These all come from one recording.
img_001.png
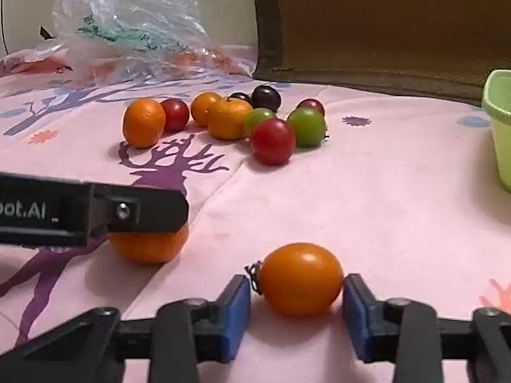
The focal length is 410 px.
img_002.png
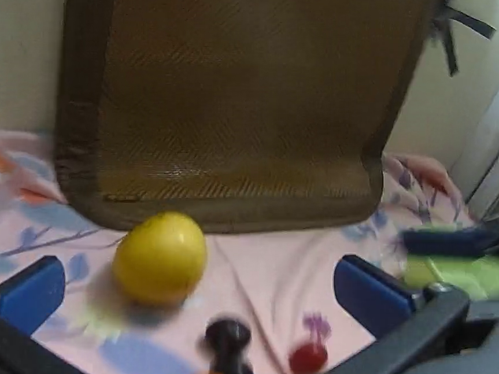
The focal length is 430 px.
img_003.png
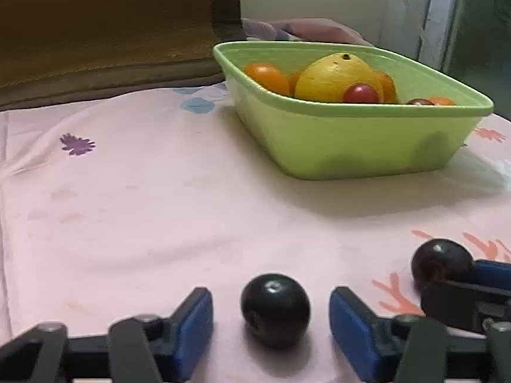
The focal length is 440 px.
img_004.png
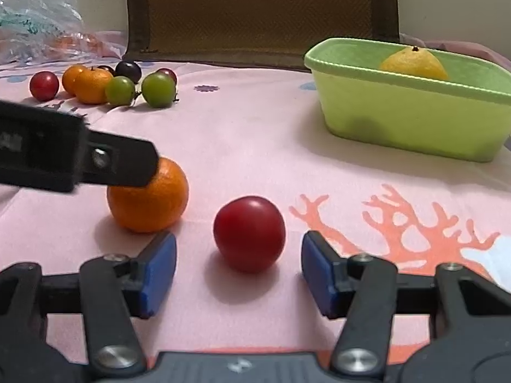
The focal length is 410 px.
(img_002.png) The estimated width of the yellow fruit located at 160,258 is 7 cm.
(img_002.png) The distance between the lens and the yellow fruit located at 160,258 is 27 cm.
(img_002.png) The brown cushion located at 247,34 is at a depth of 36 cm.
